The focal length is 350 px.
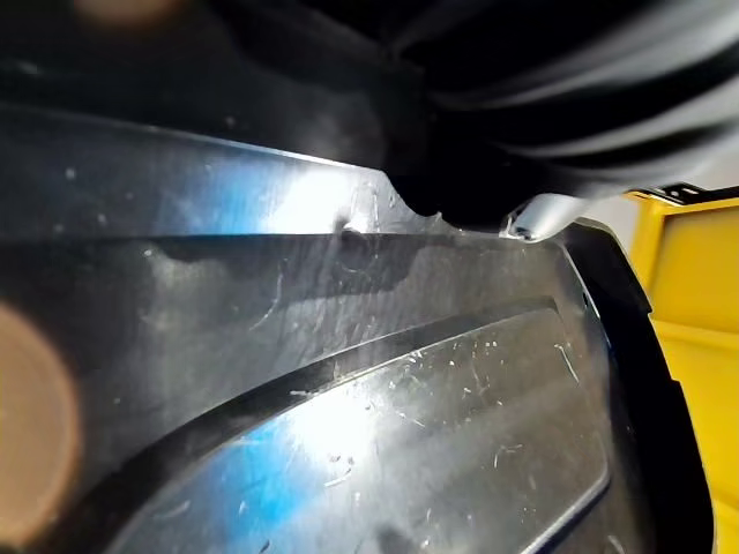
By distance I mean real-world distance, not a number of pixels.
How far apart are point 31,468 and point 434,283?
13.7 cm

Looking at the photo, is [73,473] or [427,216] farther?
[427,216]

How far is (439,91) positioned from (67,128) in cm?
9.7

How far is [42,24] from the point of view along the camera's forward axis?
73 millimetres

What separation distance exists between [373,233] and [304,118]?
46 mm

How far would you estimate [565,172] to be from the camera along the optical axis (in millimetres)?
92

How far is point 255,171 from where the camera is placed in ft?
0.368

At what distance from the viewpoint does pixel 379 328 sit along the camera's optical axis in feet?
0.457

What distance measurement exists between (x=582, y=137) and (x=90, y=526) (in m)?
0.156

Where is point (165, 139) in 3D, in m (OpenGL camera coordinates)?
(-0.061, 0.042, -0.100)

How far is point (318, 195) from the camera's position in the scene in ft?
0.401

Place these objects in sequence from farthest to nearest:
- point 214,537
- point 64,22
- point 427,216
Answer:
point 427,216, point 214,537, point 64,22

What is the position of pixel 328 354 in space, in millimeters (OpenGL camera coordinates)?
(-19, -25, -128)

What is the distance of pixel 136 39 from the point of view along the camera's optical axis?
8.3 cm

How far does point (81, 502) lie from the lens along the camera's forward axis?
0.089m

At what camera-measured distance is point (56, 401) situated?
0.089m

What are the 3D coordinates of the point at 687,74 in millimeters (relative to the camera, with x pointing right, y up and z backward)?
(61, 42, -69)

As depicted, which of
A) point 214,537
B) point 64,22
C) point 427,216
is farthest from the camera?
point 427,216

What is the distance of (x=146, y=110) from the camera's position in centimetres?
9.4

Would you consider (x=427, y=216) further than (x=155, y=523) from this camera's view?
Yes

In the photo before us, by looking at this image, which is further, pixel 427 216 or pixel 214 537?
pixel 427 216

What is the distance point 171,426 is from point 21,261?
5.7 centimetres

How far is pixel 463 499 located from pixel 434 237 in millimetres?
111
